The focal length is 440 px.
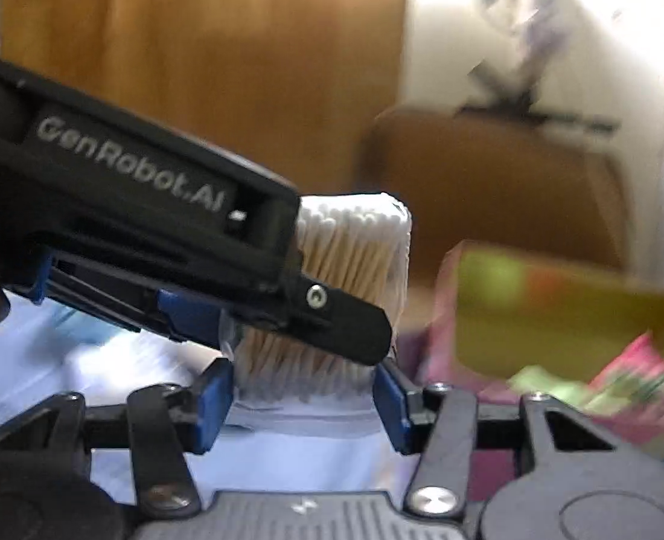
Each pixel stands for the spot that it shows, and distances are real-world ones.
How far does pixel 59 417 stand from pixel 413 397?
0.256 feet

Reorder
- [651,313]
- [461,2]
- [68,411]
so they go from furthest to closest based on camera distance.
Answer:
[461,2] > [651,313] > [68,411]

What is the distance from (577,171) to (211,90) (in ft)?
1.537

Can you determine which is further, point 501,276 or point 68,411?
point 501,276

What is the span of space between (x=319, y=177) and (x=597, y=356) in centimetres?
38.8

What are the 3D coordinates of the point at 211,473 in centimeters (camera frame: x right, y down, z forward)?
(-5.8, 10.2, 20.1)

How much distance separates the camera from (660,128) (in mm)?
488

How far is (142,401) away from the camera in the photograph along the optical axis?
0.085 m

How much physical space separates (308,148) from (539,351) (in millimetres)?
355

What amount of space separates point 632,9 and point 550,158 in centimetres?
29.0

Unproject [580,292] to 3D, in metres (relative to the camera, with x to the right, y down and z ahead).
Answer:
(0.273, 0.026, 0.436)

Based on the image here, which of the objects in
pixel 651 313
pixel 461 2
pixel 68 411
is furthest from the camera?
pixel 461 2

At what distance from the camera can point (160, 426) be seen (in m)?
0.076

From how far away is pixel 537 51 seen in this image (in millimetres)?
431

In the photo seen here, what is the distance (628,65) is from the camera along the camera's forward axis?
47.2 centimetres

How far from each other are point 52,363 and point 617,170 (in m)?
0.638

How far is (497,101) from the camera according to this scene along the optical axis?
1.651 feet

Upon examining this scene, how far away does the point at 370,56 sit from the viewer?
50.0 centimetres

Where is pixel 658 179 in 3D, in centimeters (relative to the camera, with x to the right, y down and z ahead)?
(47.1, -12.4, 50.6)

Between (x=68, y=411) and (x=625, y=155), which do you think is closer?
(x=68, y=411)

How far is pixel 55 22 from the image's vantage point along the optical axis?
0.509m

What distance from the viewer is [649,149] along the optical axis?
0.498 metres

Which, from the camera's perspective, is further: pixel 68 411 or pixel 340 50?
pixel 340 50
